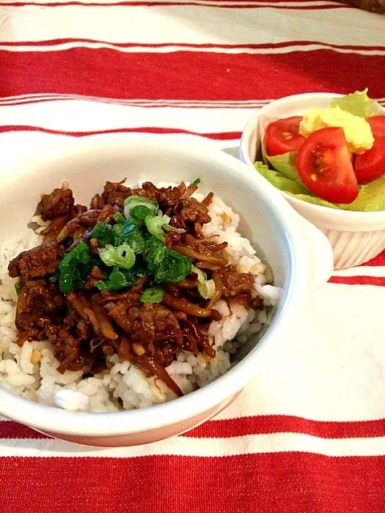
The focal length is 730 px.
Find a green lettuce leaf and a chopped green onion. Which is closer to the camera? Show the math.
Green lettuce leaf: pixel (280, 179), depth: about 39.7 cm
Chopped green onion: pixel (74, 268), depth: about 31.0 cm
Comparison: 31.0 < 39.7
Answer: chopped green onion
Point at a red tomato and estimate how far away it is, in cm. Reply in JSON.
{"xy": [327, 166], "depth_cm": 37.8}
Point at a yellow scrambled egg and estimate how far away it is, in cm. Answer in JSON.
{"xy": [342, 120], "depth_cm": 38.8}
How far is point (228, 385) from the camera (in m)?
0.275
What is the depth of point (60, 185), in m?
0.353
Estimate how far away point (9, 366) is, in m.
0.309
